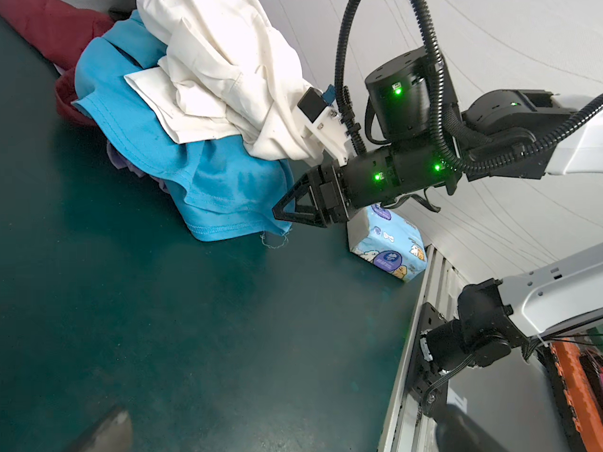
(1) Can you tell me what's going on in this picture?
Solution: A black robot arm with green lights reaches toward a pile of white, blue and dark red cloth on a dark green surface, with a second robot arm and a light blue package nearby.
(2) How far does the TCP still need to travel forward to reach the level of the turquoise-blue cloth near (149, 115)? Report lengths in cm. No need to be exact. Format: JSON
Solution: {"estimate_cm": 31}
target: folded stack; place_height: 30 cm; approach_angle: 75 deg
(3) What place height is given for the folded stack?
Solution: 30 cm
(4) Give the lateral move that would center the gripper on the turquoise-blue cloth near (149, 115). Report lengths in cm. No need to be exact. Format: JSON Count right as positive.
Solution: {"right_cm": -14}
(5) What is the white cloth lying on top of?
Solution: It is lying on a bright blue cloth.
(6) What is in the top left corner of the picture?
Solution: It is a piece of dark red cloth.
